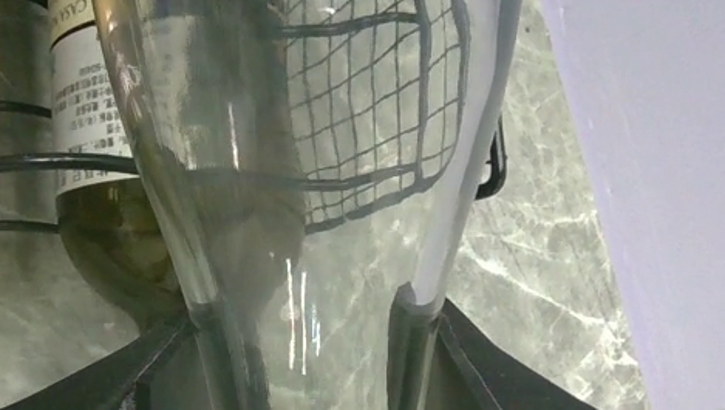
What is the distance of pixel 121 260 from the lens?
0.650 ft

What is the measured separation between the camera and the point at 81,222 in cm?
19.5

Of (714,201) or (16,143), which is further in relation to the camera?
(714,201)

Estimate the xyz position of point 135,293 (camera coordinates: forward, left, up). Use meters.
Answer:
(0.203, 0.070, -0.027)

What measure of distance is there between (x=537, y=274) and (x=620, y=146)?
10.9 cm

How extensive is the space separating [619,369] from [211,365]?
38.4 centimetres

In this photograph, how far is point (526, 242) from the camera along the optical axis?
1.329 feet

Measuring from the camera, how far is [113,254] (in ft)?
0.65

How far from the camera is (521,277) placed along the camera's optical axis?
397mm

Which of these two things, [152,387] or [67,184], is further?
[67,184]

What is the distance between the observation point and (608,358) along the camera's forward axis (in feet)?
1.45

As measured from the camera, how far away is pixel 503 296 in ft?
1.26

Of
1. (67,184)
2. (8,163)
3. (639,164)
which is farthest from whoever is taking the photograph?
(639,164)

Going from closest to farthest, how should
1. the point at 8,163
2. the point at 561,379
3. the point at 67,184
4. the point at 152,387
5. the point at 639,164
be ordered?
the point at 152,387 → the point at 8,163 → the point at 67,184 → the point at 561,379 → the point at 639,164

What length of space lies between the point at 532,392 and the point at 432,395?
0.03 m

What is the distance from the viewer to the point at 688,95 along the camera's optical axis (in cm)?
40.6

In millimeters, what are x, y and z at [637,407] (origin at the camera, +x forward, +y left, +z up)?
(452, -185, -137)

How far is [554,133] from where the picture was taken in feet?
1.45

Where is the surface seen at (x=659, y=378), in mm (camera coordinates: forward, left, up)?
(455, -201, -118)

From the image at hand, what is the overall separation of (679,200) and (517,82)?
0.410 ft
